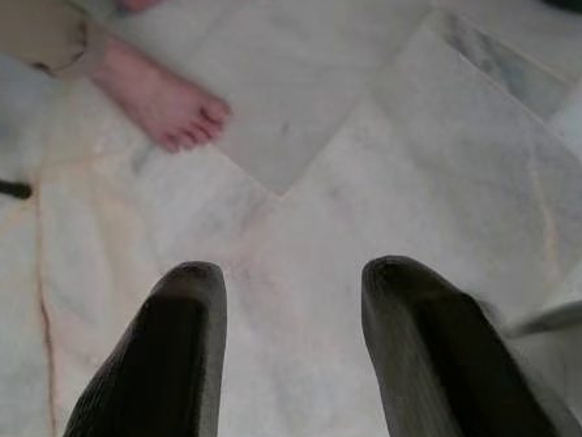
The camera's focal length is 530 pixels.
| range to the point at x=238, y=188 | 690 mm. |
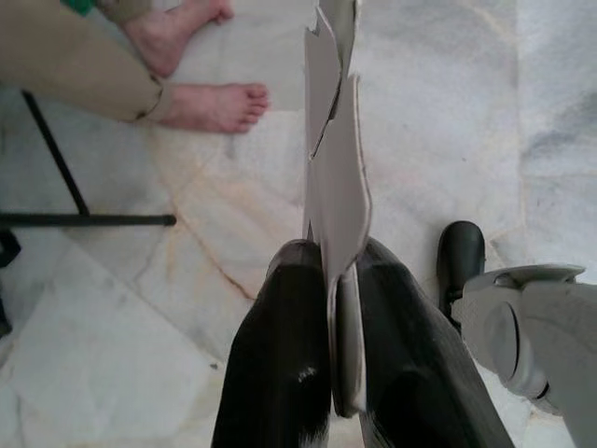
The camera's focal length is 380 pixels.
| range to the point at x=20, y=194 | 855 mm. |
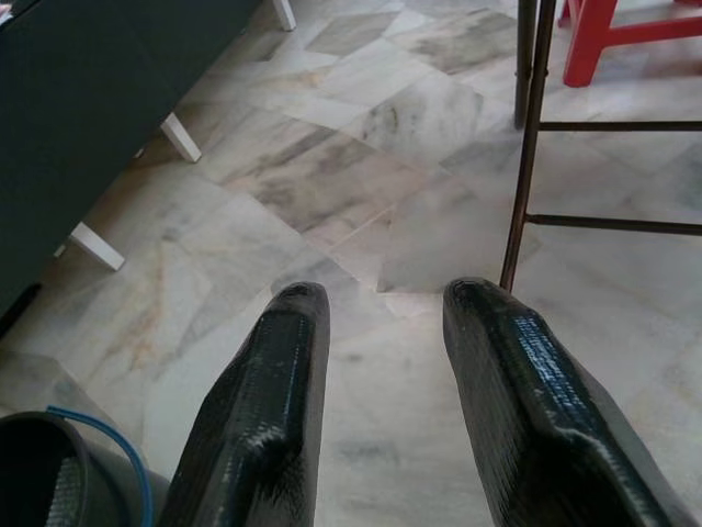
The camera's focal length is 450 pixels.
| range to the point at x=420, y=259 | 935 mm. |
